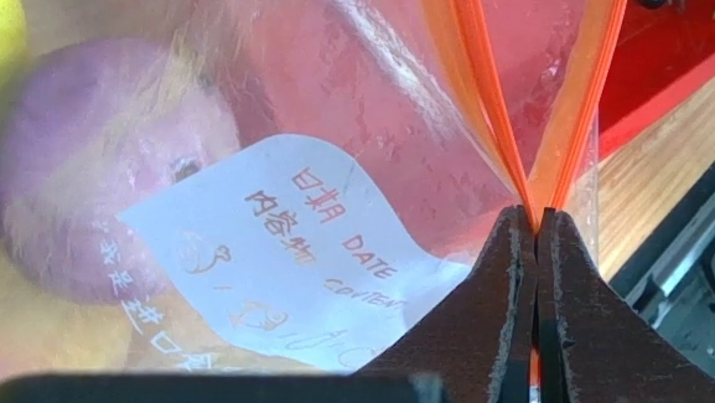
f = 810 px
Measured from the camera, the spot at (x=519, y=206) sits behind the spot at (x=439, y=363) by 5.6 cm.
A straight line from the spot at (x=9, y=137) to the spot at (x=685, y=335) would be 46.7 cm long.
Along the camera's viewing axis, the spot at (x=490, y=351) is 8.3 cm out.
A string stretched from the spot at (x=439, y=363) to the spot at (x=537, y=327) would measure 1.8 cm.
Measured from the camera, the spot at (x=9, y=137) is 26.2 cm away.
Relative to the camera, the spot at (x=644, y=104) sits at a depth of 40.4 cm.
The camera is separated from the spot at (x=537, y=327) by 9.4 cm.
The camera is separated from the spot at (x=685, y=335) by 56.2 cm.
